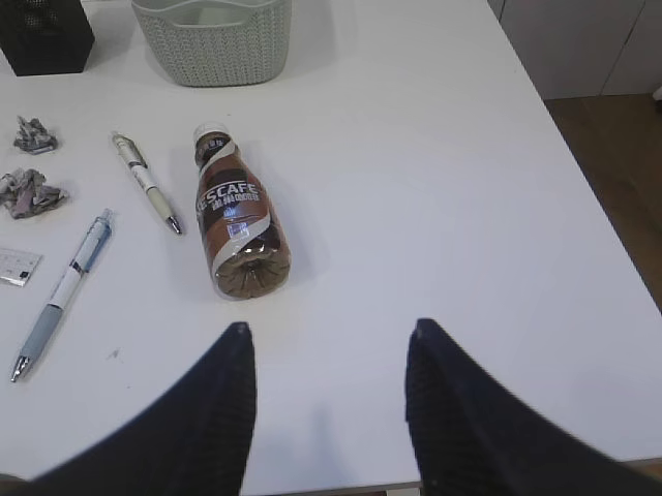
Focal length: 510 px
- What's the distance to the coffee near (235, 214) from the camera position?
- 14.1 inches.
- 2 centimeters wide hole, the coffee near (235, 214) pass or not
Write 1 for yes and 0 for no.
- 0
